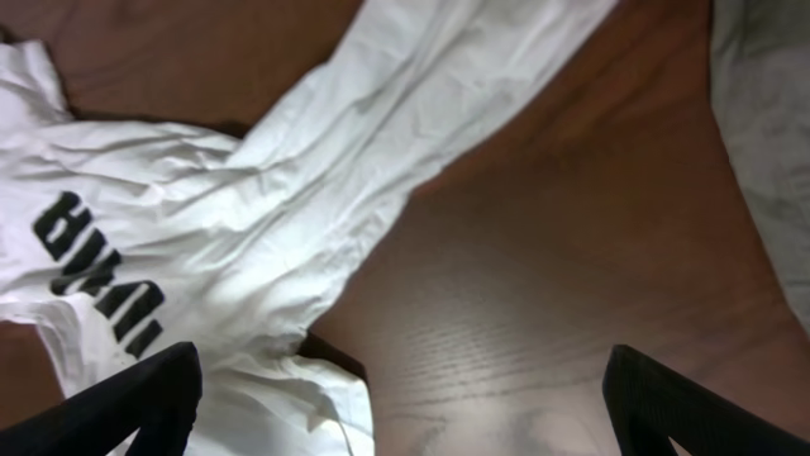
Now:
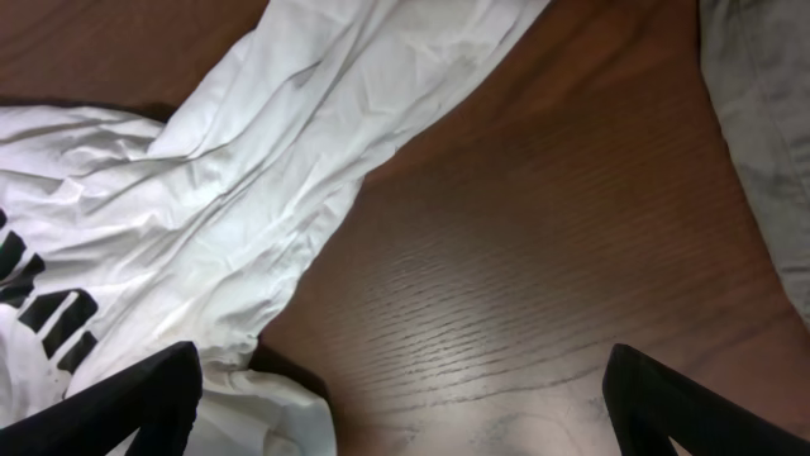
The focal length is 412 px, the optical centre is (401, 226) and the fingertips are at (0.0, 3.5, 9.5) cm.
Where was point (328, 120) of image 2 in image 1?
[385, 141]
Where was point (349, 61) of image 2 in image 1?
[406, 92]
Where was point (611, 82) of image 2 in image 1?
[633, 116]
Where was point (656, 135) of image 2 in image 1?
[671, 162]
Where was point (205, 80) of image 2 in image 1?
[280, 104]
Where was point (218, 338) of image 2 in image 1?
[270, 329]
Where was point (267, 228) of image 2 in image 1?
[324, 232]
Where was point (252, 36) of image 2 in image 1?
[323, 69]
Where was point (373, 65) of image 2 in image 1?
[426, 95]
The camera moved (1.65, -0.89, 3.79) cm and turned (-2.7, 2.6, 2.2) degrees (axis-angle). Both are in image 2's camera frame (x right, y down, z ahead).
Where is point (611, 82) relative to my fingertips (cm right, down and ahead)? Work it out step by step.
Same point in image 1: (633, 116)
Lens distortion: small
Corrected for the turn = (633, 116) rotated by (2.7, -2.6, -2.2) degrees = (607, 89)
Disparity in y = 89 - 82 = 7 px, too small to triangulate
Depth ≈ 22.2 cm
Right of the camera ≈ 11.5 cm
Down from the camera ≈ -7.8 cm
Offset = (right, down, depth) - fingertips = (11.5, -7.8, 22.2) - (0.0, 3.5, 9.5) = (11.5, -11.3, 12.7) cm
Is that point where the fingertips would close? no
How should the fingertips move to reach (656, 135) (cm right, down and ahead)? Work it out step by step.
Same point in image 1: (671, 162)
Lens distortion: small, but the parallax is too slight for a reliable depth
Depth ≈ 22.2 cm
Right of the camera ≈ 13.9 cm
Down from the camera ≈ -4.9 cm
Offset = (right, down, depth) - fingertips = (13.9, -4.9, 22.2) - (0.0, 3.5, 9.5) = (13.9, -8.4, 12.7) cm
Is that point where the fingertips would close? no
